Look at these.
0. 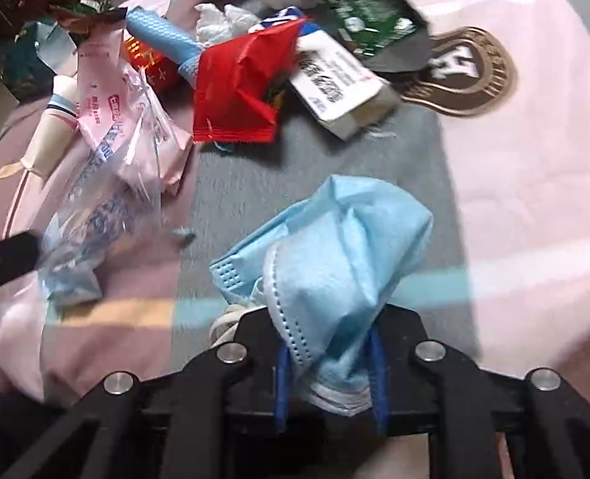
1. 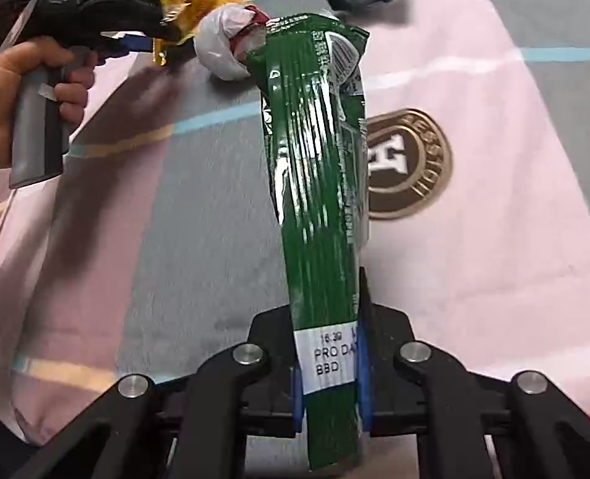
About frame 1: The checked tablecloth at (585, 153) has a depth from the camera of 7 inches.
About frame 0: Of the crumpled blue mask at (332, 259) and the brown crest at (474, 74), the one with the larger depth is the brown crest.
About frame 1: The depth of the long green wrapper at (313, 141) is 4 inches.
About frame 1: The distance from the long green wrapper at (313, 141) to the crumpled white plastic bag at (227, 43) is 9 inches.
